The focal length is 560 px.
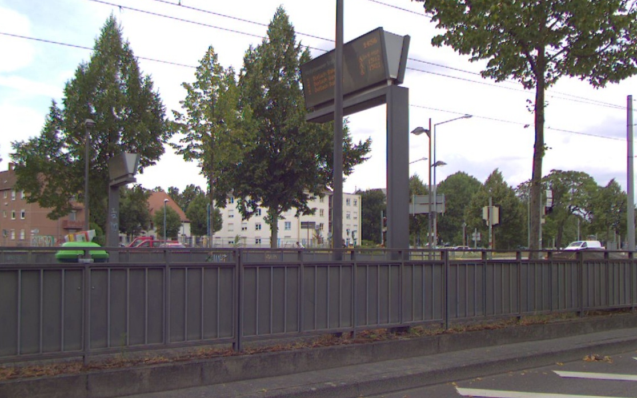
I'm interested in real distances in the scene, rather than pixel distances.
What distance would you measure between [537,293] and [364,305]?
310 centimetres

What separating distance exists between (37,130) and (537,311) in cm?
2463

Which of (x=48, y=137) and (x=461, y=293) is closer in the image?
(x=461, y=293)

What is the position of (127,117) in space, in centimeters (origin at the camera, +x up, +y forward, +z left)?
(385, 2726, 949)

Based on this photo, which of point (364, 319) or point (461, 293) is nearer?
point (364, 319)

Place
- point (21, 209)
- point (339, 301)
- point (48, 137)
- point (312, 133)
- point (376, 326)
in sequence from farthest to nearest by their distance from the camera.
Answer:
point (21, 209)
point (312, 133)
point (48, 137)
point (376, 326)
point (339, 301)

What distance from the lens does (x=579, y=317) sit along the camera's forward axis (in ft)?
27.5

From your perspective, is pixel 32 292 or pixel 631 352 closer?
pixel 32 292

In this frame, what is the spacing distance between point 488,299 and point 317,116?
130 inches

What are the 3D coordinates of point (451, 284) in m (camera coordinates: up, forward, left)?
(-1.02, 7.11, -1.62)

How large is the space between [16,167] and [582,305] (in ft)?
77.3

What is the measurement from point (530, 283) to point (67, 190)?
80.4 ft

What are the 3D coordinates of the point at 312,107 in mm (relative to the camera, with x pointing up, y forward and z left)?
(1211, 7889, 104)

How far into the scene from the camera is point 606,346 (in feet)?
25.0

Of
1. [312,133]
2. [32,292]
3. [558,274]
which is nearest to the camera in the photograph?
[32,292]

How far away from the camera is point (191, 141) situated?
60.4 feet

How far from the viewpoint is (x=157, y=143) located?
27.4 metres

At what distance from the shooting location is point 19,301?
412 centimetres

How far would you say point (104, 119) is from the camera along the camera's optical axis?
1023 inches

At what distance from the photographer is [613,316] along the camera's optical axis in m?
8.87

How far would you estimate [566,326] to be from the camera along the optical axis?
822cm

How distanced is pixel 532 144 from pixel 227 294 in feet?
19.1

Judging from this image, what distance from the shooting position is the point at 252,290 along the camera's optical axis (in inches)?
210
